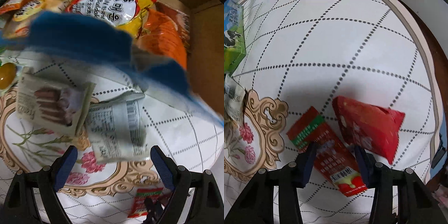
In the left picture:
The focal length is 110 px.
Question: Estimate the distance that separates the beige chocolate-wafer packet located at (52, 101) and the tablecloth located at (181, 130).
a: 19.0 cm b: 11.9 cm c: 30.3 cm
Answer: a: 19.0 cm

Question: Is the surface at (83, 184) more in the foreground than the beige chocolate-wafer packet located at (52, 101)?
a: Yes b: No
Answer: b: No

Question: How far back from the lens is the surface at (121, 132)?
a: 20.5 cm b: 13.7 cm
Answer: b: 13.7 cm

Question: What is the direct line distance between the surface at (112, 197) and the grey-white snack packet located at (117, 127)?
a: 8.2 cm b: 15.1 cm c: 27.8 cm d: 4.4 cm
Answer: b: 15.1 cm

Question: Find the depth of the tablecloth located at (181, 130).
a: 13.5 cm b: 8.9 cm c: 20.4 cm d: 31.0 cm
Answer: a: 13.5 cm

